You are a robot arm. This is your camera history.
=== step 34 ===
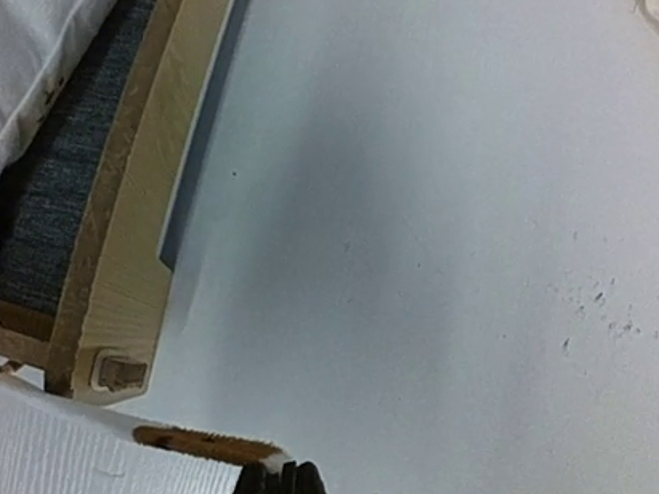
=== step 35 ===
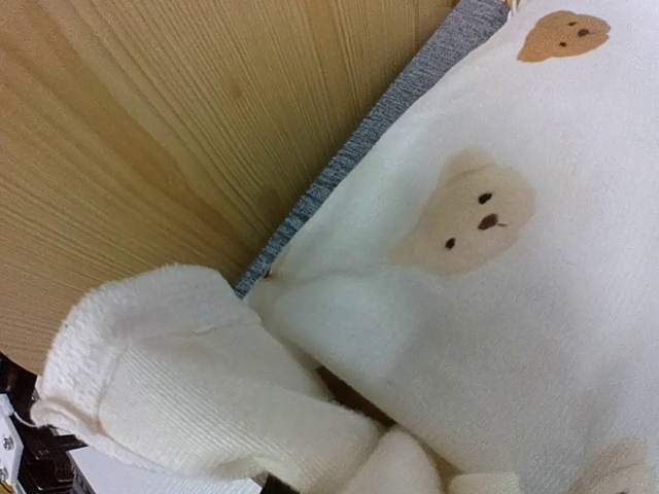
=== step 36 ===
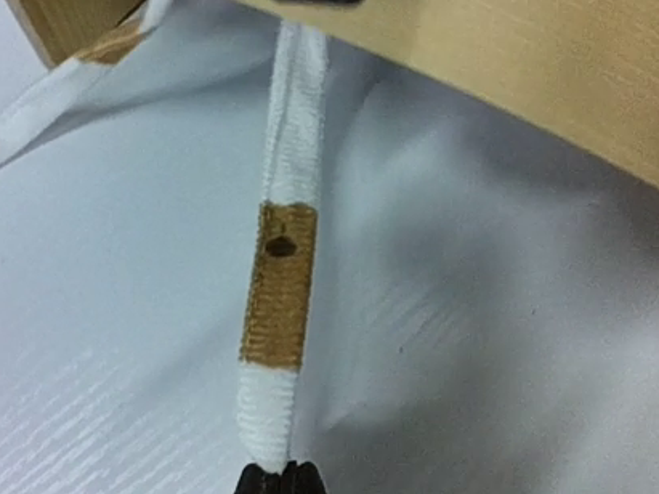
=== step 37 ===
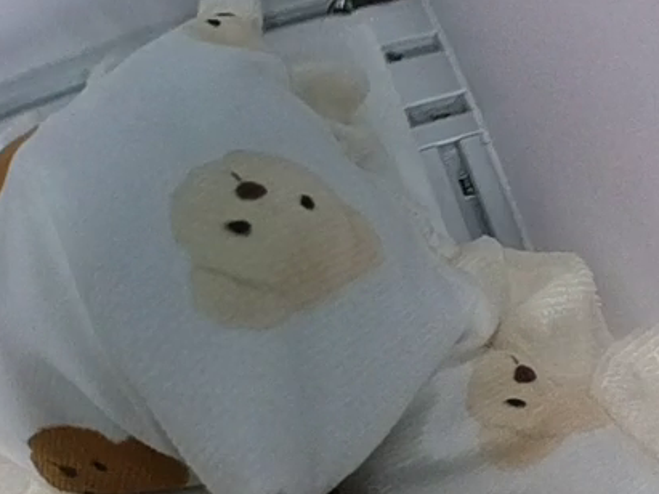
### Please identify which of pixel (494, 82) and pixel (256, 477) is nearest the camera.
pixel (256, 477)

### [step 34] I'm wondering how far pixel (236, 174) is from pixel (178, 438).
19 cm

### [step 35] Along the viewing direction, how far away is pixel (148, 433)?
6 cm

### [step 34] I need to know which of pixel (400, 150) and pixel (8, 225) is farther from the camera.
pixel (400, 150)

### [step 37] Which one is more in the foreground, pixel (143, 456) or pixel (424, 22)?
pixel (143, 456)

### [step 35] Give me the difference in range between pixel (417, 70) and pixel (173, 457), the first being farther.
14 cm

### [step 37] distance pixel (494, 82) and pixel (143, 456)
17 cm

